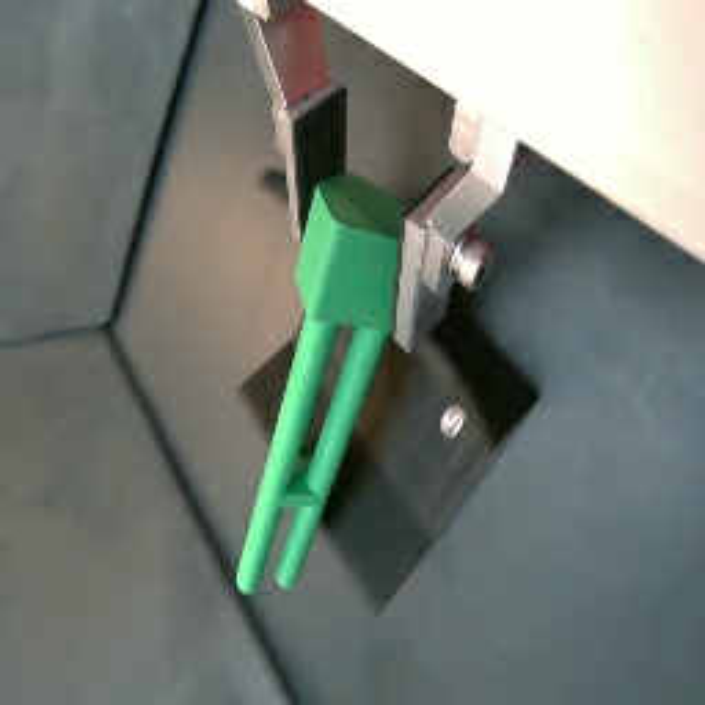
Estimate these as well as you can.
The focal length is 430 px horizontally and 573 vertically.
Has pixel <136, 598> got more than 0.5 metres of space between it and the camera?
no
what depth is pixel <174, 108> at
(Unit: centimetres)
Around 32.3 centimetres.
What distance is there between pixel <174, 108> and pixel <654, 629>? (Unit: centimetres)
37.0 centimetres or so.
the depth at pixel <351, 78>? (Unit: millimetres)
It's roughly 235 millimetres from the lens.
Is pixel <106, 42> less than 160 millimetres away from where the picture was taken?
no
